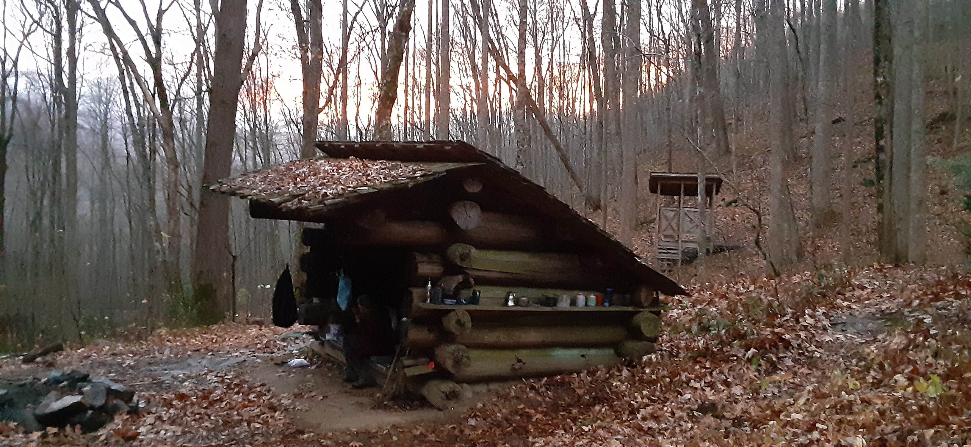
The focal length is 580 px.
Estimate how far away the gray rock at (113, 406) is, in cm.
630.9
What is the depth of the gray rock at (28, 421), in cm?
566.8
